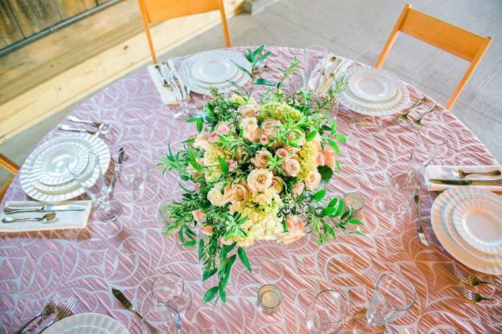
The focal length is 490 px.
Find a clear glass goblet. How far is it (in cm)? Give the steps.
Location: (96, 188)
Opposite edges: (87, 153), (113, 220)
Span in pixels = sqrt((113 - 87)**2 + (220 - 153)**2) = 72 px
Actual span ~ 19.5 cm
Depth = focal length * actual span / span in pixels = 490 * 19.5 / 72 = 132.7 cm
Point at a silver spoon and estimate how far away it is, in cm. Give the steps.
Location: (465, 174)
Opposite edges: (455, 173), (501, 173)
Span in pixels = 501 - 455 = 46 px
Actual span ~ 13.0 cm
Depth = focal length * actual span / span in pixels = 490 * 13.0 / 46 = 138.5 cm
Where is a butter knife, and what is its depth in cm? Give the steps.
Location: (43, 208)
Opposite edges: (3, 210), (85, 207)
Span in pixels = sqrt((85 - 3)**2 + (210 - 207)**2) = 82 px
Actual span ~ 21.9 cm
Depth = focal length * actual span / span in pixels = 490 * 21.9 / 82 = 130.9 cm
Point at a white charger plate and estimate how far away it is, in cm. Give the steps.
Location: (71, 185)
Opposite edges: (24, 191), (106, 144)
Span in pixels = sqrt((106 - 24)**2 + (191 - 144)**2) = 95 px
Actual span ~ 26.3 cm
Depth = focal length * actual span / span in pixels = 490 * 26.3 / 95 = 135.7 cm
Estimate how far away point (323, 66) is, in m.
1.617
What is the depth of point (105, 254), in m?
1.244
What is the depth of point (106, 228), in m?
1.288
